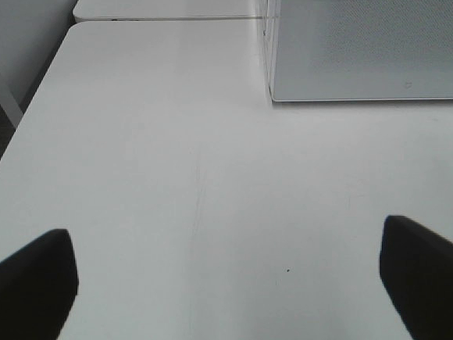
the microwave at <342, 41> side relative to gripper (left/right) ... right
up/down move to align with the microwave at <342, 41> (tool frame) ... 35 mm up
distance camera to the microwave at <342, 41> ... 462 mm
